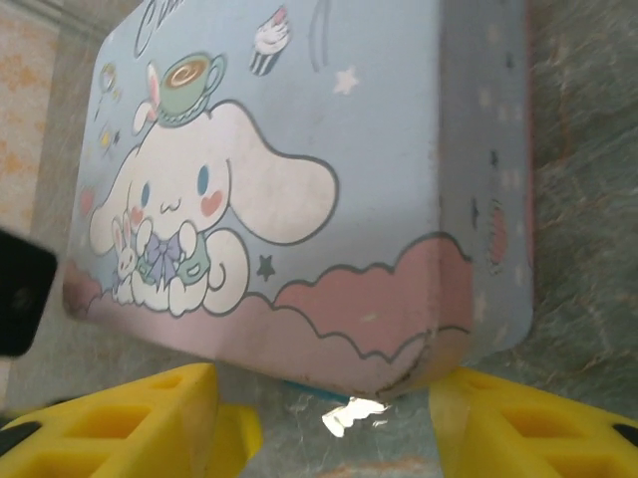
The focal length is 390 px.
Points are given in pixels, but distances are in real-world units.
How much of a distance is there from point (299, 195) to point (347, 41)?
0.108 feet

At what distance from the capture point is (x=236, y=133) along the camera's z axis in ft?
0.325

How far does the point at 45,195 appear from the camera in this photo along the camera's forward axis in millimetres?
493

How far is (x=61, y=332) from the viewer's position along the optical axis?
0.383 m

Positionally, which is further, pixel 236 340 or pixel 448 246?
pixel 236 340

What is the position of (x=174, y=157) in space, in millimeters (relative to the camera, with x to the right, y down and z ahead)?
(-45, -24, 118)

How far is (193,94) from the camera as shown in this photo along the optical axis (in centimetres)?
11.5

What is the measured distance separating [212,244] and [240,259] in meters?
0.012

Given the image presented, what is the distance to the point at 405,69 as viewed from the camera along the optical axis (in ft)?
0.229

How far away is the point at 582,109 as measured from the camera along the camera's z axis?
0.115 metres

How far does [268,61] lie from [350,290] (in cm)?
6.0

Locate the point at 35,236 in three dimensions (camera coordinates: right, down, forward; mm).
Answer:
(-371, 1, 498)

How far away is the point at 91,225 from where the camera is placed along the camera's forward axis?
0.521 ft

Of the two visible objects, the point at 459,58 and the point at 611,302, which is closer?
the point at 459,58

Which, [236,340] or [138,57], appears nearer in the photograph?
[236,340]

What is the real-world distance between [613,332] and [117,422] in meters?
0.120

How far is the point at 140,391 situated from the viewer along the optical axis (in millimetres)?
75
